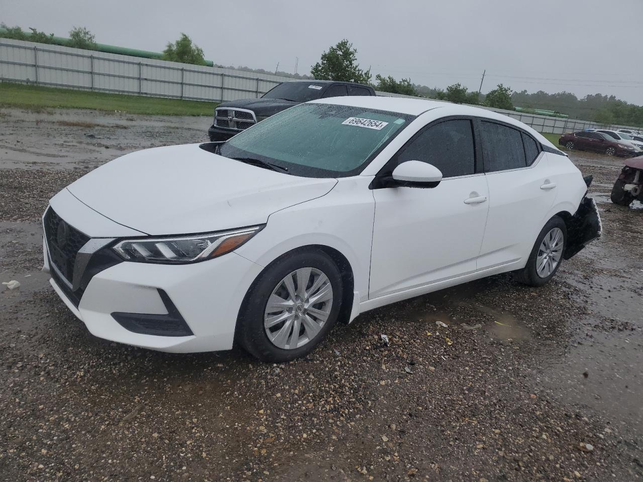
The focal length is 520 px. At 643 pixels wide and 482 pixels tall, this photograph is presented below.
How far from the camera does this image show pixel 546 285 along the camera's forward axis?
5.49m

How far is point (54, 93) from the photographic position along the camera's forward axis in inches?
979

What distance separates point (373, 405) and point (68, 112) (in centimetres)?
1777

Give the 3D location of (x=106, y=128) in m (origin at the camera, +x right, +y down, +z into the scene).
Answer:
(-6.03, -3.14, 14.48)

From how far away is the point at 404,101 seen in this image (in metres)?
4.20

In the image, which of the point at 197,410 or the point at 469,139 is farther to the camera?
the point at 469,139

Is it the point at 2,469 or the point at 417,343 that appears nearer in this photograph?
the point at 2,469

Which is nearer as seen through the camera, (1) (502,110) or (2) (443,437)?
(2) (443,437)

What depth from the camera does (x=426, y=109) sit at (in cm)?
399

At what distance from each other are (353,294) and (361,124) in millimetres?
1328

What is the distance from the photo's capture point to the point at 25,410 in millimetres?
2639

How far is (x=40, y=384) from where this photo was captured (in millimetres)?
2852

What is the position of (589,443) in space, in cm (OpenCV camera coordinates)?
(150, 114, 290)

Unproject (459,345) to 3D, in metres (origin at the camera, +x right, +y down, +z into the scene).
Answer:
(1.04, 0.79, 3.91)

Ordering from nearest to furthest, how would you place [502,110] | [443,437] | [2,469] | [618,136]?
[2,469]
[443,437]
[618,136]
[502,110]

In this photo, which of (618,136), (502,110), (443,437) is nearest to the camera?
(443,437)

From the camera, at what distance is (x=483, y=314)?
4.56 meters

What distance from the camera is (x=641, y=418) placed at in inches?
126

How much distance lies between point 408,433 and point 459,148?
2300mm

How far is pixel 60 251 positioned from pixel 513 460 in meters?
2.79

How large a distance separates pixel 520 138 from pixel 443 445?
10.3 ft

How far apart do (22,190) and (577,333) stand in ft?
21.9

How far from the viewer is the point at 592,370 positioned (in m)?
3.78
